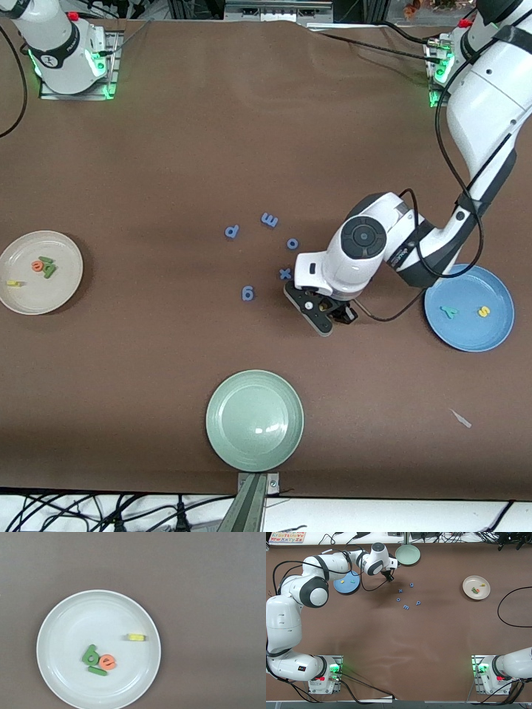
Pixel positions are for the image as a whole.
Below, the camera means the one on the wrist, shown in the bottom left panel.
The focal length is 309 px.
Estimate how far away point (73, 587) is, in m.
0.492
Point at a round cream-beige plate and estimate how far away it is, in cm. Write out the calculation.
Location: (68, 675)
Edges: (36, 650), (161, 650)
Apparent size = 161 - 36 = 125 px
Physical size ~ 19.9 cm
Distance = focal length * physical size / apparent size = 309 * 19.9 / 125 = 49.2 cm
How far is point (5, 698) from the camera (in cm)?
53.1
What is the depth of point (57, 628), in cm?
49.4
